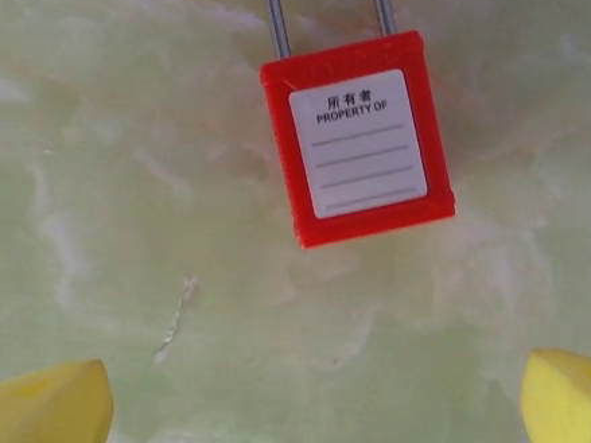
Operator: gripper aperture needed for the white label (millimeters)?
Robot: 27 mm
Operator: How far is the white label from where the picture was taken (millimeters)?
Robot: 123 mm
